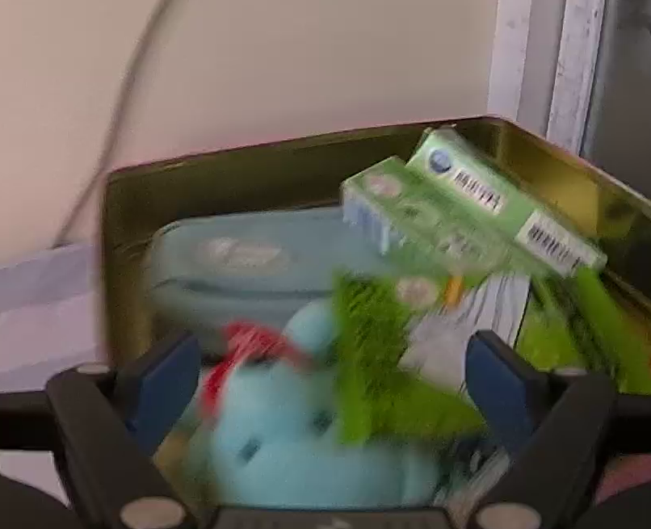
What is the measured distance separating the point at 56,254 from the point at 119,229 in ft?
0.229

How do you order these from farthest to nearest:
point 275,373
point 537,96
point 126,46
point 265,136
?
point 537,96
point 265,136
point 126,46
point 275,373

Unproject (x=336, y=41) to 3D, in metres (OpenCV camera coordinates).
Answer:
(0.008, -0.178, 0.457)

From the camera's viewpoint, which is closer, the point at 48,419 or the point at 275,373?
the point at 48,419

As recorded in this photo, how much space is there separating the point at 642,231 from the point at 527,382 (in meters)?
0.275

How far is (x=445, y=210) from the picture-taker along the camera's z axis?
0.333 m

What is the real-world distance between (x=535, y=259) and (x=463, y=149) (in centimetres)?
7.5

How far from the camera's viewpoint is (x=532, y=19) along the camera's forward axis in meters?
0.498

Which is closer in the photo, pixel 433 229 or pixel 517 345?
pixel 517 345

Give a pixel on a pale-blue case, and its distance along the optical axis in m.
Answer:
(233,280), 0.326 m

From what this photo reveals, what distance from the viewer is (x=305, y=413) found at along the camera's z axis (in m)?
0.211

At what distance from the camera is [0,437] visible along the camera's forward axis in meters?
0.089

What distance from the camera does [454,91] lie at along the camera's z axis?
1.789ft

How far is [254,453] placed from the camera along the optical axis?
207 mm

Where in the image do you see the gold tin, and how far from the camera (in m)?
(265, 167), 0.407 m

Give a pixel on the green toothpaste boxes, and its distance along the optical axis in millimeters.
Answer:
(475,207), 326 millimeters

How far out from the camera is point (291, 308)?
0.320 meters

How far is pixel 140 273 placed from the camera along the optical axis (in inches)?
14.45

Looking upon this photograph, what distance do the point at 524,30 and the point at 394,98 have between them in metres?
0.142

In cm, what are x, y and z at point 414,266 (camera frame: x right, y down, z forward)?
(5.0, 0.2, 33.1)
